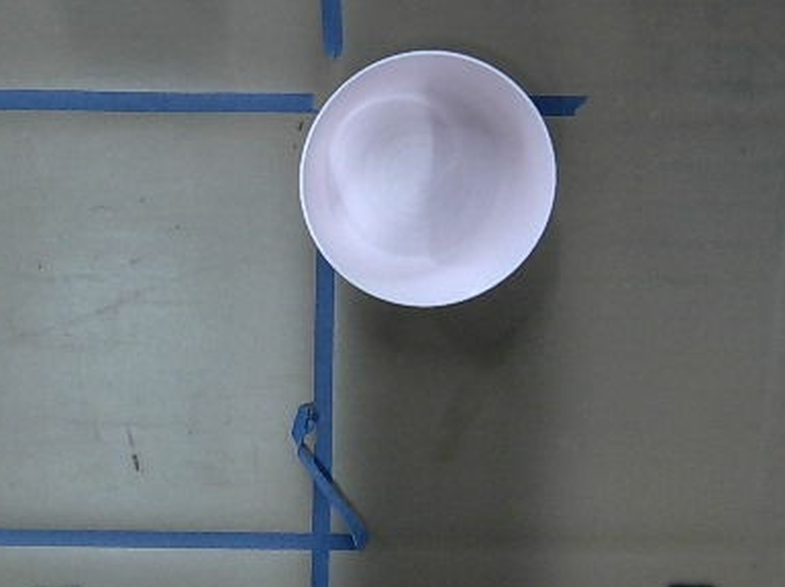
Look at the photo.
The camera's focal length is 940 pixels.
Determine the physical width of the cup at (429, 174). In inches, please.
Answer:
4.7 in.
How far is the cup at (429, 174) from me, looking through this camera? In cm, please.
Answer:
48.1 cm.
